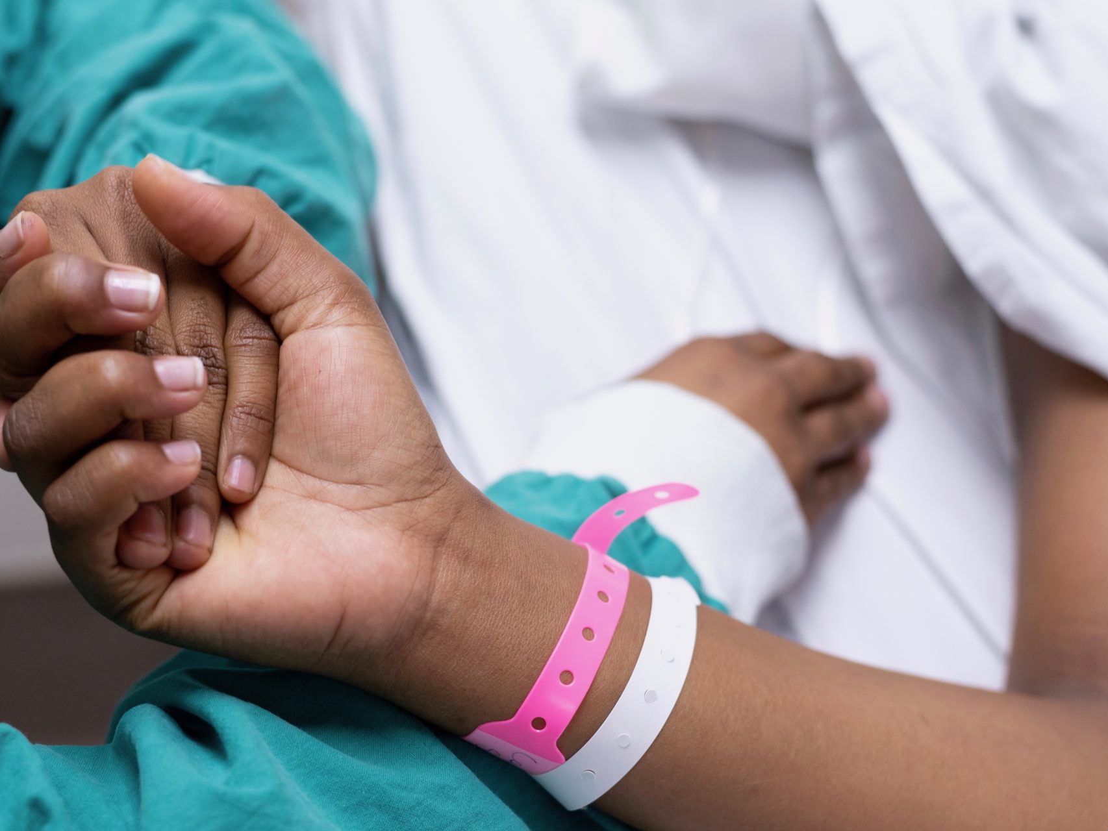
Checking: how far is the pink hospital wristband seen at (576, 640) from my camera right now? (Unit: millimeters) 301 millimeters.
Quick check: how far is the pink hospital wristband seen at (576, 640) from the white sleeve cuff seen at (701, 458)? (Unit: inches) 4.4 inches.
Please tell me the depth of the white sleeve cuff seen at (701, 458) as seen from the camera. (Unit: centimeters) 39.4 centimeters.
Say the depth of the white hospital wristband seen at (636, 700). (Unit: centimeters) 30.3 centimeters.
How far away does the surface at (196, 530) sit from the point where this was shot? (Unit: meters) 0.280 meters.
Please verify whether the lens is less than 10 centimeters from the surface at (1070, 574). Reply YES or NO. NO.
